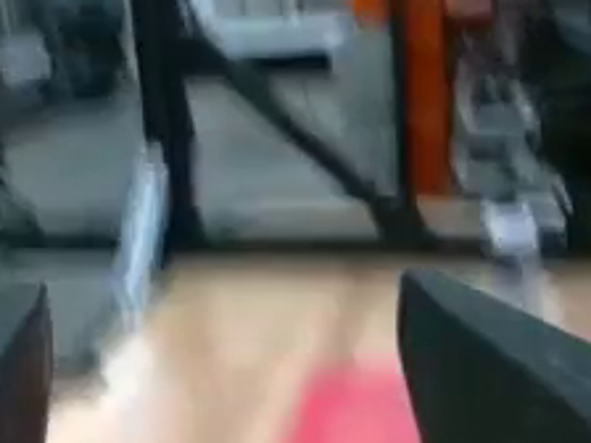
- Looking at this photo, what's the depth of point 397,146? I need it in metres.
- 2.227 metres
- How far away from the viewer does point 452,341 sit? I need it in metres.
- 0.096 metres
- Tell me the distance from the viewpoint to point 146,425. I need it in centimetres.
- 52.5 centimetres
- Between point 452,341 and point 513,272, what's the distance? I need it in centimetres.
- 45.5 centimetres
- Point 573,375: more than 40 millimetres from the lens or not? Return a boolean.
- true
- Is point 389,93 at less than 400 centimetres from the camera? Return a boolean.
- true
